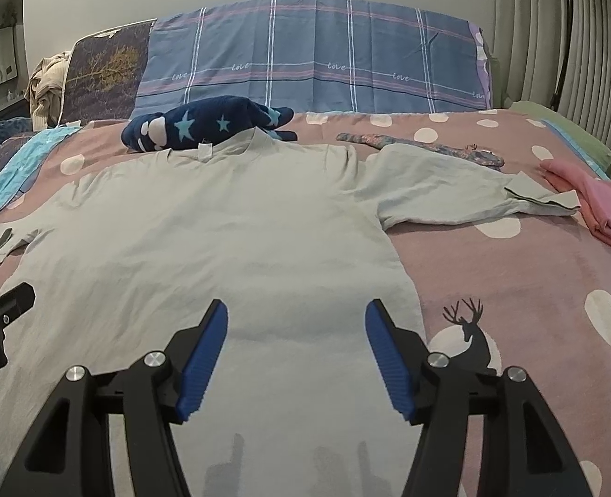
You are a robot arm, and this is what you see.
Question: In this picture, how far from the camera is the spot at (451, 316)?
Answer: 8.1 inches

Question: Compare the spot at (110, 53) with the spot at (334, 178): which one is closer to the camera?
Answer: the spot at (334, 178)

Question: Let me know whether the spot at (481, 33) is farther from the camera than 16 inches.
Answer: yes

Question: how far away is the spot at (214, 260) from the camera in this shot
Answer: 9.8 inches

Question: Estimate the camera's range to the spot at (505, 78).
Answer: 40.0 inches

Question: The spot at (110, 53) to the spot at (481, 33), how far?
Answer: 66.7 inches

Question: The spot at (157, 348) — depth?
Answer: 7.0 inches

